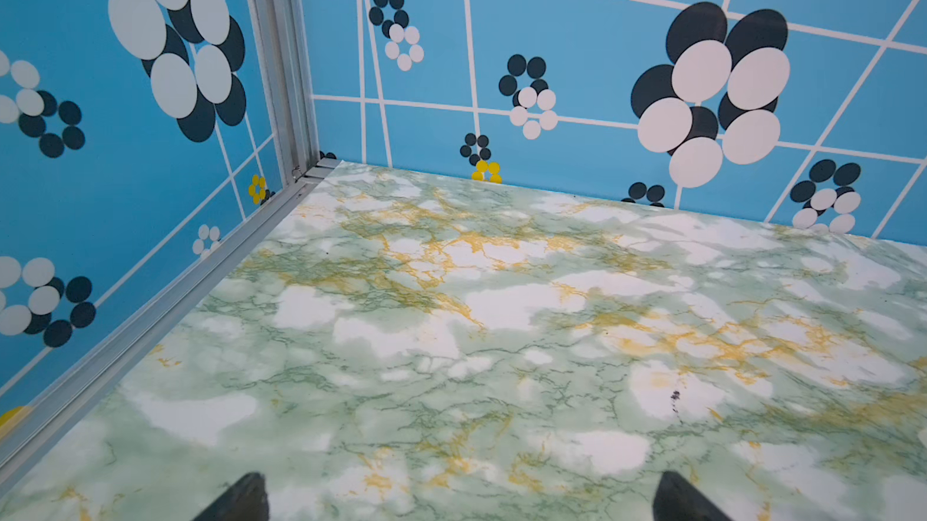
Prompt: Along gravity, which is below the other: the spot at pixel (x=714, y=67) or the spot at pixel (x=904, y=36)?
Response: The spot at pixel (x=714, y=67).

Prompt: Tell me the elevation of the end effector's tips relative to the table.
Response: 10.4cm.

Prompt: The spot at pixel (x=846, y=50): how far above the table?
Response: 15.2cm.

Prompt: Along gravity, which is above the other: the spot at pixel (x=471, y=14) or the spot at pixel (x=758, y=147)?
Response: The spot at pixel (x=471, y=14).

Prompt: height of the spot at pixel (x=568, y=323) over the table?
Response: 0.0cm.

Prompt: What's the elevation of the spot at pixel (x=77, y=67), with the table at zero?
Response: 13.5cm.

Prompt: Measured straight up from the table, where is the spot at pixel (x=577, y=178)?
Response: 0.0cm.

